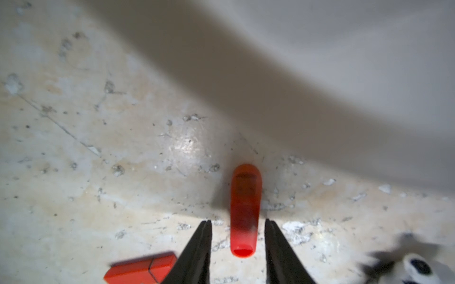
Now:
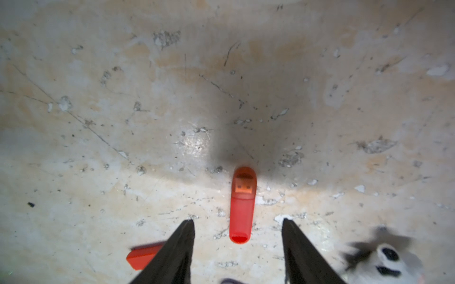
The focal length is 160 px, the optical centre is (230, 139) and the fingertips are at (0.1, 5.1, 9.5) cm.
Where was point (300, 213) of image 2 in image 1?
[313, 219]
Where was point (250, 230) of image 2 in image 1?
[255, 241]
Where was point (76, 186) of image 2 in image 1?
[37, 192]
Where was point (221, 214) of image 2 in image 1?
[218, 222]
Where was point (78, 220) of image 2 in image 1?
[42, 233]
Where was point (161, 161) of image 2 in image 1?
[143, 158]
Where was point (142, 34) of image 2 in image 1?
out of view
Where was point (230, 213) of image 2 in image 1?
[230, 221]
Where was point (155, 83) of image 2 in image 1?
[130, 55]
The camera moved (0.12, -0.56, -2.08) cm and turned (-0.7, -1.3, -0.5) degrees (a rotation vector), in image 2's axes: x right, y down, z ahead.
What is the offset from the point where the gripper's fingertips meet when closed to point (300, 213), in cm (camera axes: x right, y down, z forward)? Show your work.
Same point in image 1: (313, 219)
Lens distortion: small
Without the rotation = (313, 219) rotated by (0.7, 1.3, 0.5) degrees = (316, 218)
Shift in x = 316 − 300 = 16 px
Pixels from centre = 316 − 230 = 86 px
Depth = (focal length × move right − pixels from centre × move ahead) / shift = (160 × 0.12 − 86 × (-2.08)) / 16 = (19.2 − (-178.88)) / 16 = 198.08 / 16 = 12.4 cm
Right of the camera ≈ 5.4 cm
Down from the camera ≈ 5.3 cm
From the fingertips = (right, down, depth) − fingertips = (5.4, 5.3, 12.4) − (0.1, 5.1, 9.5) = (5.3, 0.2, 2.9) cm
Would the fingertips close on that exact spot? no
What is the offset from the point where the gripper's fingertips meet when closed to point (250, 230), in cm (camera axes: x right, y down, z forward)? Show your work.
Same point in image 1: (255, 241)
Lens distortion: small
Without the rotation = (255, 241) rotated by (0.7, 1.3, 0.5) degrees = (258, 239)
Shift in y = 239 − 230 = 9 px, too small to triangulate
Depth by eye ≈ 12.2 cm
Right of the camera ≈ 1.5 cm
Down from the camera ≈ 6.5 cm
From the fingertips = (right, down, depth) − fingertips = (1.5, 6.5, 12.2) − (0.1, 5.1, 9.5) = (1.4, 1.4, 2.7) cm
Would the fingertips close on that exact spot? no
